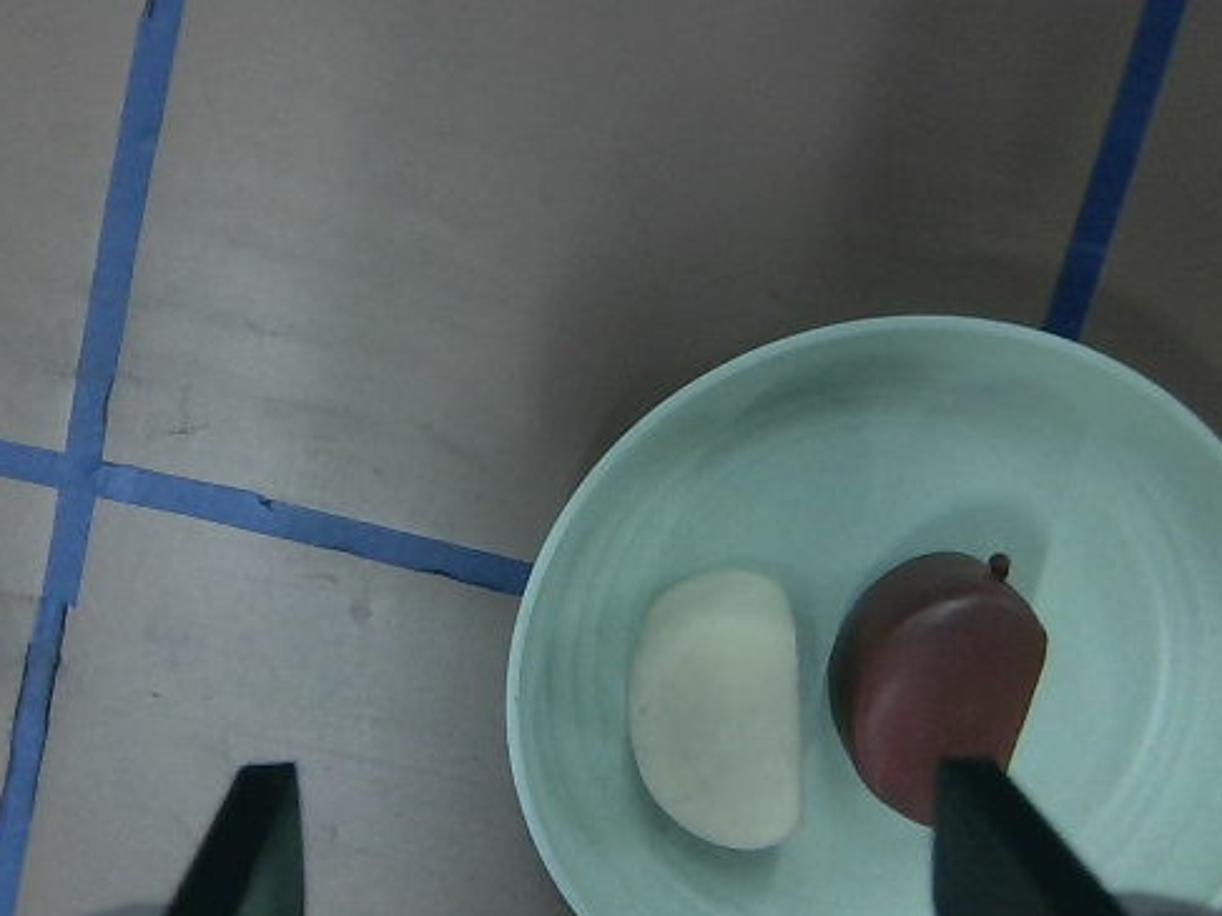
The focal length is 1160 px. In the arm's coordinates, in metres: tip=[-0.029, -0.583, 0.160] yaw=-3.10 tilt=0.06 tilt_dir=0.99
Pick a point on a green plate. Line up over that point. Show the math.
Green plate: pixel (856, 447)
Going straight down, the gripper lands at: (590, 529)
Error right in the image ≈ 0.070 m
Error up in the image ≈ 0.017 m
Image right, in the arm's axes = (cos(yaw), sin(yaw)) = (cos(-3.10), sin(-3.10)) = (-0.999, -0.042)
Image up, in the arm's axes = (-sin(yaw), cos(yaw)) = (0.042, -0.999)
Move = error right × image right + error up × image up = 0.070 × (-0.999, -0.042) + 0.017 × (0.042, -0.999) = (-0.069, -0.020) m
Target = tip + move = (-0.029, -0.583) + (-0.069, -0.020) = (-0.098, -0.603) m
Length of the move = √((-0.069)² + (-0.020)²) = 0.072 m
Already lined up (within 0.02 m)? 0.072 ≥ 0.02, so no
